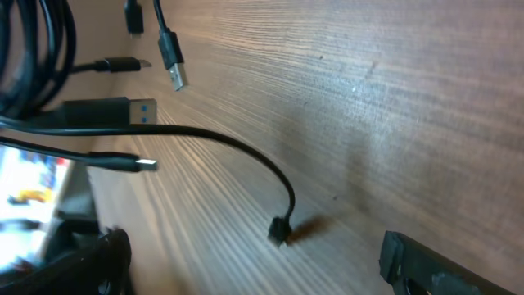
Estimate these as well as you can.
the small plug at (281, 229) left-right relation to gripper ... Right.
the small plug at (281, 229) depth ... 20 cm.
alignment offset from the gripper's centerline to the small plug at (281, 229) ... Right by 2 cm and down by 7 cm.
